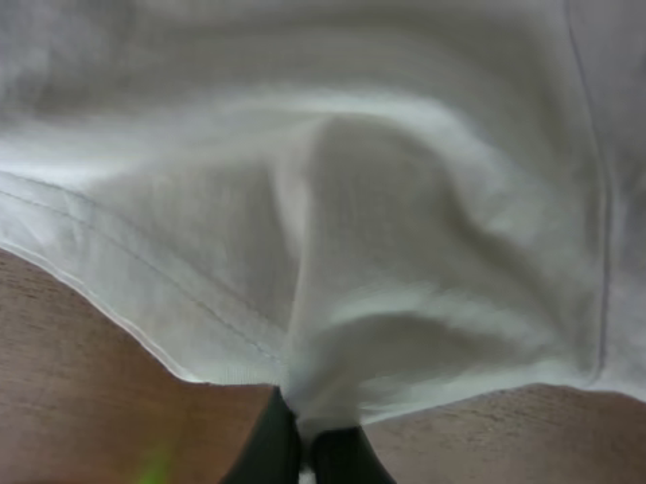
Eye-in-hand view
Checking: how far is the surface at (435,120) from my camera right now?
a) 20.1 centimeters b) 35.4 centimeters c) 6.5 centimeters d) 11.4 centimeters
d
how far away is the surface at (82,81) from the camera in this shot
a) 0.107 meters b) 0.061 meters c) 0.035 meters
a
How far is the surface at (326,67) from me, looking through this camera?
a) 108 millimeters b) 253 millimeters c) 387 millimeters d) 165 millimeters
a
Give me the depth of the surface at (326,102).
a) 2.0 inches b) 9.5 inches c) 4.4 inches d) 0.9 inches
c
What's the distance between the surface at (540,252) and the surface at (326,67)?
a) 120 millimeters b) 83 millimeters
b
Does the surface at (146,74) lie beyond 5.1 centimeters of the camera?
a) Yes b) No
a
